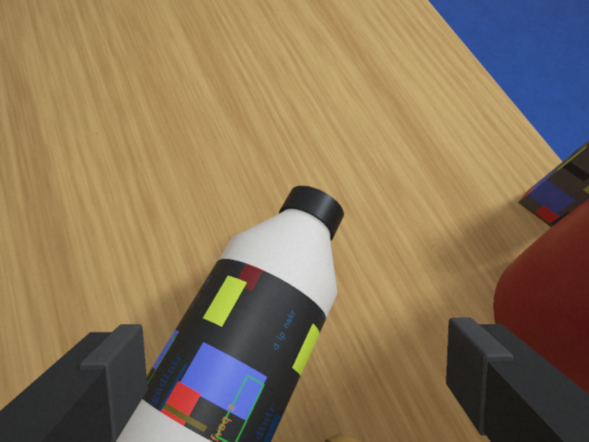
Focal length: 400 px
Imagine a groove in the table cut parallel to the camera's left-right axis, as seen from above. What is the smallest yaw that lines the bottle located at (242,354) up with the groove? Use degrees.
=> 64
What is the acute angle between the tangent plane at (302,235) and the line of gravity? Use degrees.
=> 58
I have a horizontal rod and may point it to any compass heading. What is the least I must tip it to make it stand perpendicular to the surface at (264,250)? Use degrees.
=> 75
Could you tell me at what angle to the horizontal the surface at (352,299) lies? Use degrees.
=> 0
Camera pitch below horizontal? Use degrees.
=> 65
